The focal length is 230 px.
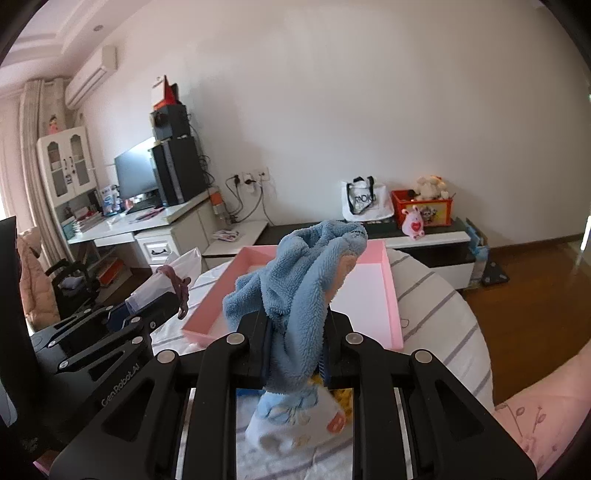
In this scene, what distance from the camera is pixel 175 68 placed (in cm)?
117.6

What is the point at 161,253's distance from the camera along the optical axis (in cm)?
117.2

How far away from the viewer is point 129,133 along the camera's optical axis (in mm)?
1473

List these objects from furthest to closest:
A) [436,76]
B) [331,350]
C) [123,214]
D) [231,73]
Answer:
[123,214], [231,73], [436,76], [331,350]

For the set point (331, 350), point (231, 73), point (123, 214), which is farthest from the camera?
point (123, 214)

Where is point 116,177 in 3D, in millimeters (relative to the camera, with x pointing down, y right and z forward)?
(-612, -1746, 1692)

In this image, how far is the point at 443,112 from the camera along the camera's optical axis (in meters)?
1.03

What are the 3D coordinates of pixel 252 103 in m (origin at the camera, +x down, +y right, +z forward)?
(-0.854, -0.256, 1.237)

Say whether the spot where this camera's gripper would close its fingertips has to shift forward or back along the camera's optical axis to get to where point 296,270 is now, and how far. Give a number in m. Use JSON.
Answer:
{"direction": "back", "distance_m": 0.031}

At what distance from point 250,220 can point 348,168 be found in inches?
29.85

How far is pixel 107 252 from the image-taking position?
6.206 feet

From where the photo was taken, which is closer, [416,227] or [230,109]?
[416,227]

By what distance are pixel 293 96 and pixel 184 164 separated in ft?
2.59

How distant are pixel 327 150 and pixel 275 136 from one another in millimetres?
337

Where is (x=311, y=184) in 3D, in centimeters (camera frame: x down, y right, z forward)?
(-34.4, 11.7, 142.0)

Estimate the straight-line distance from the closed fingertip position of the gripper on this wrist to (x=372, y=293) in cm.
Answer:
27.3

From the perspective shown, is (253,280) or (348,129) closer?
(253,280)

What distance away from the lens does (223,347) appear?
7.0 centimetres

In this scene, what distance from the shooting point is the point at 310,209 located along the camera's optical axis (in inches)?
58.82

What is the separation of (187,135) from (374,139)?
47.21 inches

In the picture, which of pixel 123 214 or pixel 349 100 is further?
pixel 123 214

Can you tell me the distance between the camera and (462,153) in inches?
43.69

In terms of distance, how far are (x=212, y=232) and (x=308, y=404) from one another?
1423 millimetres

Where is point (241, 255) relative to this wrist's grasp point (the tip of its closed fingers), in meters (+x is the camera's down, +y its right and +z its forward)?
(0.000, -0.112, 0.357)

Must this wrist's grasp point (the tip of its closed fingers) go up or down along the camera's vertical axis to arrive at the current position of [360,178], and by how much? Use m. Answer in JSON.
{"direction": "up", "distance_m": 0.389}

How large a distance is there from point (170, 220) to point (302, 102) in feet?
3.34

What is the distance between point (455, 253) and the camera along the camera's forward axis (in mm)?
1078
